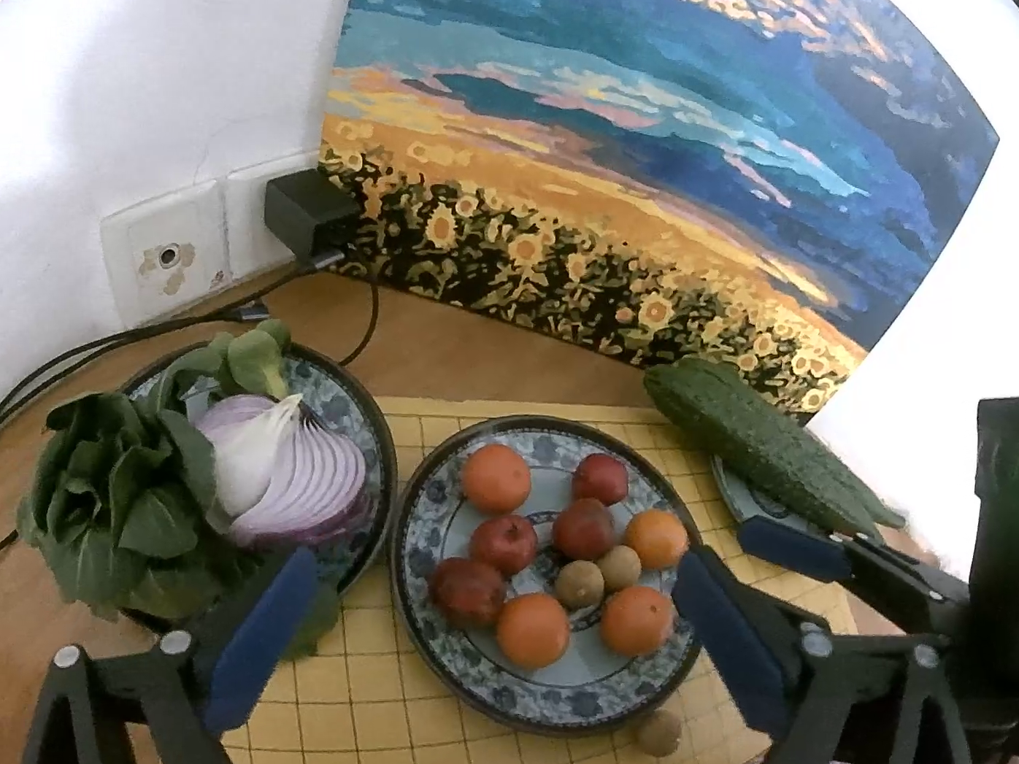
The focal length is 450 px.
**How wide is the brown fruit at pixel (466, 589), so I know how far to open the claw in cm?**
3.1 centimeters

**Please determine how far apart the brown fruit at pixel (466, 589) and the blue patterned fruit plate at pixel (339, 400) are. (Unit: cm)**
12.7 centimeters

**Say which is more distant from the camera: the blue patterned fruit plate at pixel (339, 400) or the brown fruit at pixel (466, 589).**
the blue patterned fruit plate

